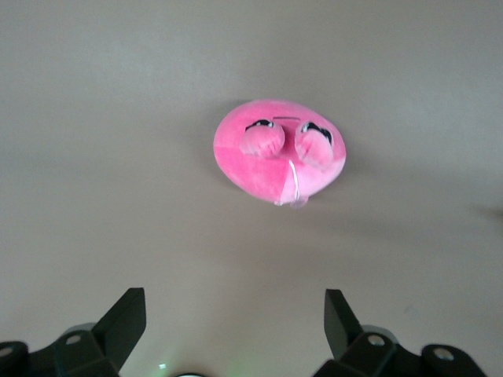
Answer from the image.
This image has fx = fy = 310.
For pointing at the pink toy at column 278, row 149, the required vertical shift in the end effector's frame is up.
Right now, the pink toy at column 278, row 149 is 0.22 m from the gripper tips.
